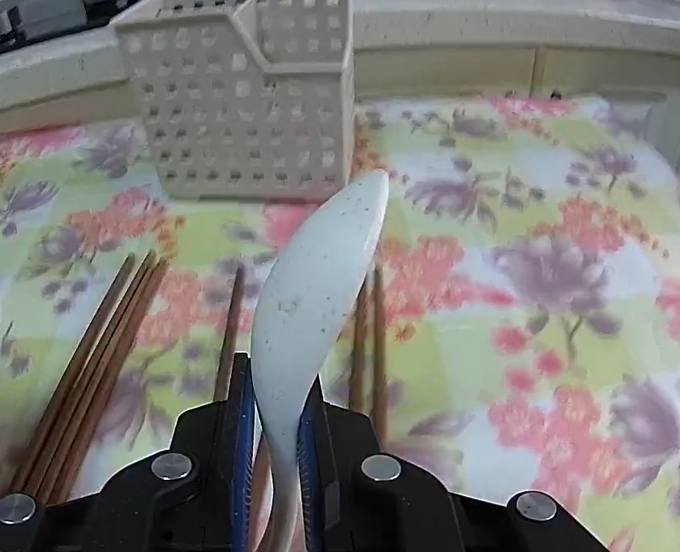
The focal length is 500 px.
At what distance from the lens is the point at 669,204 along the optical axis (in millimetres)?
355

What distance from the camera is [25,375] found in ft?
0.82

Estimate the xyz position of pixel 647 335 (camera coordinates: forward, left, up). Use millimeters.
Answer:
(266, -191, -38)

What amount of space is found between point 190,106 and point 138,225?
0.331 ft

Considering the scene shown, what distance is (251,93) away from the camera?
11.60 inches

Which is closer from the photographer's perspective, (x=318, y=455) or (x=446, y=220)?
(x=318, y=455)

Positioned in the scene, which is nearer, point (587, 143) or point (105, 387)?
point (105, 387)

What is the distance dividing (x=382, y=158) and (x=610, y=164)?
0.692ft

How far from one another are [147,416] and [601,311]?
0.27 meters

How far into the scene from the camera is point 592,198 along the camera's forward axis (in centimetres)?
36.0

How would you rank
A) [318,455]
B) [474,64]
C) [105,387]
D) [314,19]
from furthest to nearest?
[474,64] > [314,19] > [105,387] > [318,455]

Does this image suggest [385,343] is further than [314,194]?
No

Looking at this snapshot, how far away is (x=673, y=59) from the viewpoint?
1.651 ft

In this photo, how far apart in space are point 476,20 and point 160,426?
1.446 feet

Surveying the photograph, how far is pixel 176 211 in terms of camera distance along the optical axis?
0.36 m

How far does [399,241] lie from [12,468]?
0.27 meters

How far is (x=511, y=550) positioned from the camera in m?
0.07

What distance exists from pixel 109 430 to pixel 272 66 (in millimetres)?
227

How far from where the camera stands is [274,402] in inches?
4.29

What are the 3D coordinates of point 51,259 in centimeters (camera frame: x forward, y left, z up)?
(32.3, 21.0, 1.0)

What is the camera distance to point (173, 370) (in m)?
0.26

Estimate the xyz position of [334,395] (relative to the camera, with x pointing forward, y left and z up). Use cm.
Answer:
(24.8, 0.2, -6.0)

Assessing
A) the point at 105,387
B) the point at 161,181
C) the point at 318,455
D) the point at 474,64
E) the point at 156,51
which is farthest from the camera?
the point at 474,64
